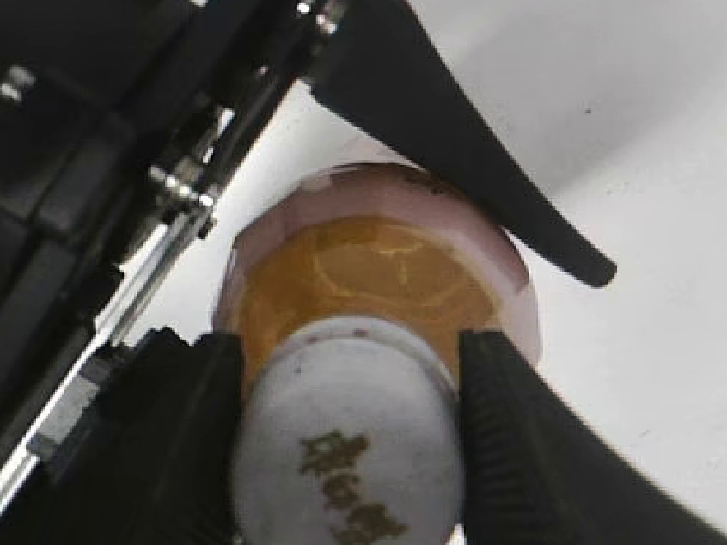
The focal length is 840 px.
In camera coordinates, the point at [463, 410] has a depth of 4 inches.
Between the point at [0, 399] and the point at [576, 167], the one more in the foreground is the point at [0, 399].
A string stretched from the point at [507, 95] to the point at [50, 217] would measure 8 inches.
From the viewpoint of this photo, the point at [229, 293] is 6 inches away.
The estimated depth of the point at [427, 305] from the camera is 5 inches.
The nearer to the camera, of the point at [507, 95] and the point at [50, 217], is the point at [50, 217].
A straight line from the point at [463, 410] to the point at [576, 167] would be 8 inches long.
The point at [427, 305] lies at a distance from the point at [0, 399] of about 3 inches.
